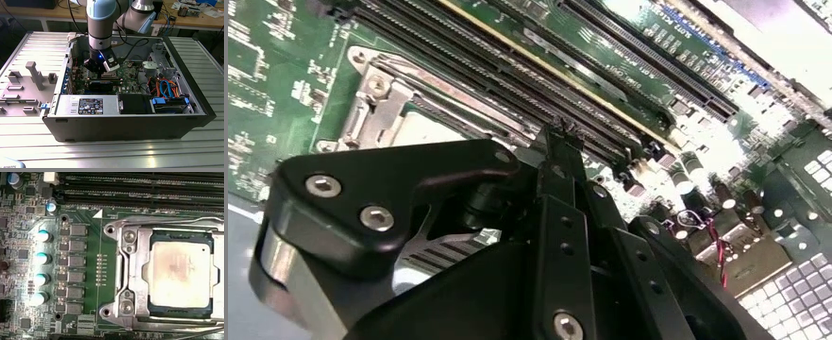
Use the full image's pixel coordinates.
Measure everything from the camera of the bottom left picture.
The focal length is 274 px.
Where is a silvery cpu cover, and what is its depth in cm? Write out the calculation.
Location: (126, 271)
Edges: (176, 332), (178, 219)
Size in pixels = sqrt((178 - 176)^2 + (332 - 219)^2) = 113 px
Physical size: about 7.6 cm
Depth = focal length * physical size / size in pixels = 274 * 7.6 / 113 = 18.4 cm
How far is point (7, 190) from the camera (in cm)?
19.0
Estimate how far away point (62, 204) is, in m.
0.187
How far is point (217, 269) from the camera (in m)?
0.178
